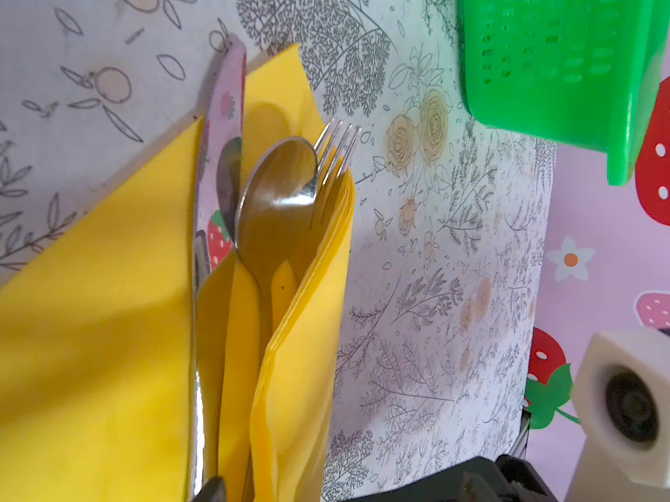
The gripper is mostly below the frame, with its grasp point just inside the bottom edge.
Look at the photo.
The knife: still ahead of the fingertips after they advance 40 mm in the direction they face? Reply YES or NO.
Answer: YES.
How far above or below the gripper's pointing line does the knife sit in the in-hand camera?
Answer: Up 50 mm.
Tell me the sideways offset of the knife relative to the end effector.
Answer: Left 39 mm.
